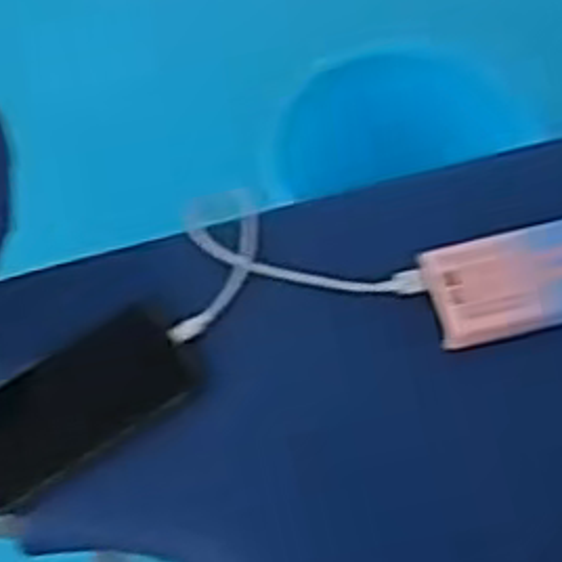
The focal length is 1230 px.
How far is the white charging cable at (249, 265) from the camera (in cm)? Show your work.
Endpoints: (168, 334), (423, 280)
Physical size ≈ 17.3 cm
Size in the image = √((423 − 168)² + (334 − 280)²) = 261 px
Depth = focal length × physical size ÷ size in the image = 1230 × 17.3 ÷ 261 = 81.5 cm
